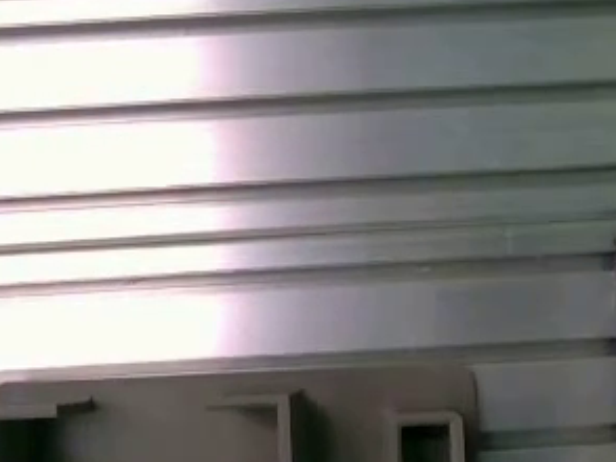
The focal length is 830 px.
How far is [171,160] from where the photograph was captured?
1.304ft

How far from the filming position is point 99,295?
15.40 inches

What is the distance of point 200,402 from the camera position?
1.222 feet

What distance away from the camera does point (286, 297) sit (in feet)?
1.26

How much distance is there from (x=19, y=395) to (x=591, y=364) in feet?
0.85

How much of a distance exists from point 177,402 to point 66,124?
5.45 inches

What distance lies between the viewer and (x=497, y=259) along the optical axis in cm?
37.6

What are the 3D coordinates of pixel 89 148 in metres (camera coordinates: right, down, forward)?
(-0.099, -0.037, 0.402)

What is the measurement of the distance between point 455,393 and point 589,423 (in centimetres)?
6.4

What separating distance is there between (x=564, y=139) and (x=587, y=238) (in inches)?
1.86

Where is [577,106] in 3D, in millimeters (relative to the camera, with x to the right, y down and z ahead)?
(125, -58, 384)

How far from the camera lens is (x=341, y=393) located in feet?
1.21

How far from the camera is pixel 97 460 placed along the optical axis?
0.37m

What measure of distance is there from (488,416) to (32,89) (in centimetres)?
25.9

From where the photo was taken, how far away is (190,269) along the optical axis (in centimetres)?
39.0

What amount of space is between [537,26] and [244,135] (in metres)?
0.14

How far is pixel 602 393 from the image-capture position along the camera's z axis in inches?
14.24

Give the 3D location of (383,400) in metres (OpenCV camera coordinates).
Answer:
(0.034, 0.076, 0.366)

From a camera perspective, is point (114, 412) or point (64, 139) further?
point (64, 139)
